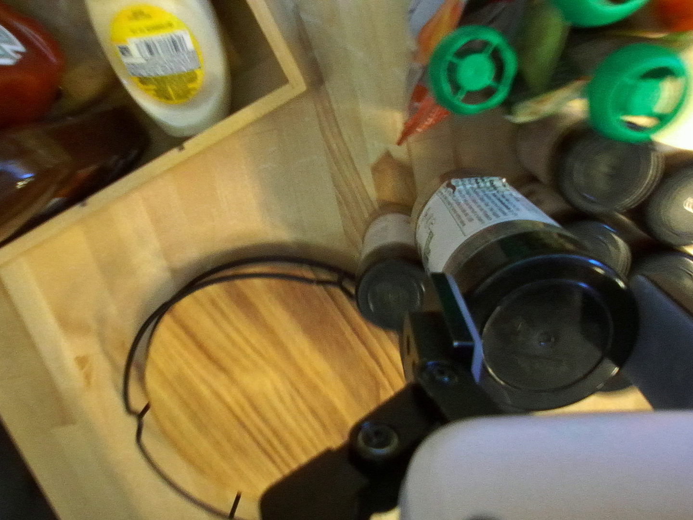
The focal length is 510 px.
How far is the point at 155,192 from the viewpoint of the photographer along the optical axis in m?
0.37

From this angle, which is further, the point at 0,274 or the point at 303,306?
the point at 0,274

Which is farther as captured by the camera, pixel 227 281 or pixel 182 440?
pixel 182 440

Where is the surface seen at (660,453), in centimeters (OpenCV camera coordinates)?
(4.6, 2.8, 7.4)

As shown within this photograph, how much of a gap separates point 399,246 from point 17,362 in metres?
0.37

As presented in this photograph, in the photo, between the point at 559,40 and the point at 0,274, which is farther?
the point at 0,274

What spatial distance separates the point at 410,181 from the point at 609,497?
0.29 m

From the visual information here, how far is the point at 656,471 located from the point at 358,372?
318 millimetres

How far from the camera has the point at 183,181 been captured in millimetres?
362

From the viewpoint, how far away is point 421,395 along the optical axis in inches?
4.23

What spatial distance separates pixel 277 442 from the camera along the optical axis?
414 mm

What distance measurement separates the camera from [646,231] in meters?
0.25

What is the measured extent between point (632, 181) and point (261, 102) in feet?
0.61

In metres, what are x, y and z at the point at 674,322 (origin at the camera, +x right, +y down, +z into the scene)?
(0.086, 0.016, 0.134)

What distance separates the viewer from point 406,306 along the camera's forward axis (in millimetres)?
269

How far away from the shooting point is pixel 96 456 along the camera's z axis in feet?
1.54

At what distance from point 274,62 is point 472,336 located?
253 mm

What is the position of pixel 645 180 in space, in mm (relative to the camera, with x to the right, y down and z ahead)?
(136, -36, 234)

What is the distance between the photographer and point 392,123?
1.103ft

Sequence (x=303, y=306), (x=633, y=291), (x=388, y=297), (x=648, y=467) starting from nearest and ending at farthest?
1. (x=648, y=467)
2. (x=633, y=291)
3. (x=388, y=297)
4. (x=303, y=306)

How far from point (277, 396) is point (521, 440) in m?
0.34

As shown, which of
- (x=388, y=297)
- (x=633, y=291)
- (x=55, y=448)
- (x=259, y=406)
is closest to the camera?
(x=633, y=291)

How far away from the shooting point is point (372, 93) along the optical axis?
0.33m
